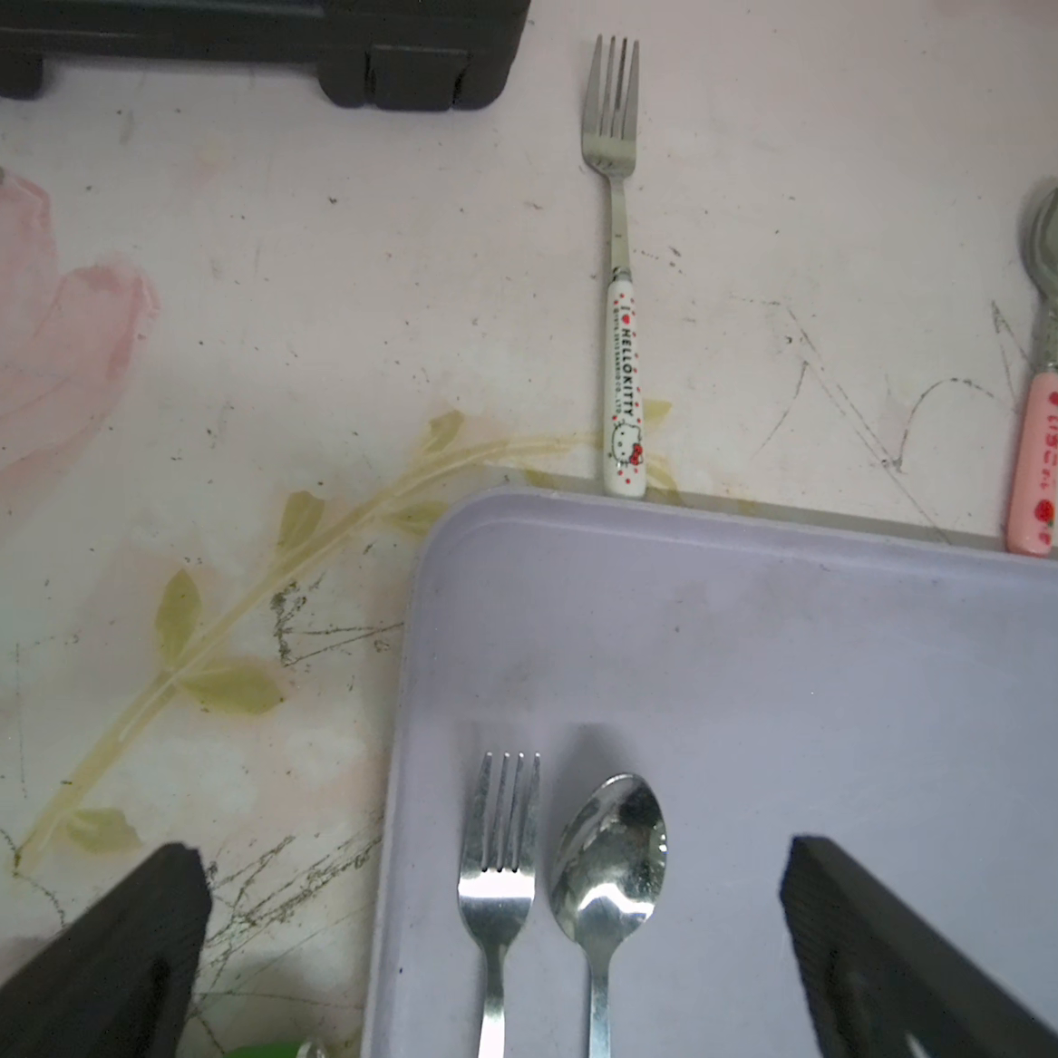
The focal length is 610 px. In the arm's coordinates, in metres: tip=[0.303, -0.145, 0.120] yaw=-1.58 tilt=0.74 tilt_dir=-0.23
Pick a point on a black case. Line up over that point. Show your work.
Black case: at (105, 37)
Where the gripper would land: (435, 789)
Gap right in the picture ~ -0.109 m
Gap up in the picture ~ 0.212 m
Picture right, in the arm's axes = (cos(yaw), sin(yaw)) = (cos(-1.58), sin(-1.58)) = (-0.009, -1.000)
Picture up, in the arm's axes = (-sin(yaw), cos(yaw)) = (1.000, -0.009)
Move = gap right * picture right + gap up * picture up = -0.109 * (-0.009, -1.000) + 0.212 * (1.000, -0.009) = (0.213, 0.107) m
Goal = tip + move = (0.303, -0.145) + (0.213, 0.107) = (0.516, -0.038) m
Distance to move = sqrt(0.213**2 + 0.107**2) = 0.238 m
Already lined up (within 0.02 m)? 0.238 >= 0.02, so no
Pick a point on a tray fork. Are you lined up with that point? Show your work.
Tray fork: at (499, 887)
Where the gripper would land: (435, 789)
Gap right in the picture ~ 0.020 m
Gap up in the picture ~ -0.026 m
Picture right, in the arm's axes = (cos(yaw), sin(yaw)) = (cos(-1.58), sin(-1.58)) = (-0.009, -1.000)
Picture up, in the arm's axes = (-sin(yaw), cos(yaw)) = (1.000, -0.009)
Move = gap right * picture right + gap up * picture up = 0.020 * (-0.009, -1.000) + (-0.026) * (1.000, -0.009) = (-0.026, -0.020) m
Goal = tip + move = (0.303, -0.145) + (-0.026, -0.020) = (0.277, -0.165) m
Distance to move = sqrt((-0.026)**2 + (-0.020)**2) = 0.033 m
Lined up (within 0.02 m)? 0.033 >= 0.02, so no
